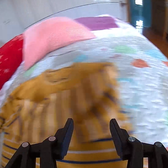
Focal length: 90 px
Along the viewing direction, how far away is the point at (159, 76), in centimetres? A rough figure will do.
21cm

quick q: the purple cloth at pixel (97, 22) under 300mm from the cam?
No

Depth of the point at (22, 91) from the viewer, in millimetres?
295mm

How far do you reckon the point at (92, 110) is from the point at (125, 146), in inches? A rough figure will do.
5in

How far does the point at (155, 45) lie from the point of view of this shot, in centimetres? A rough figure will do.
129cm

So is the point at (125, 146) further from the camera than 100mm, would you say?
No

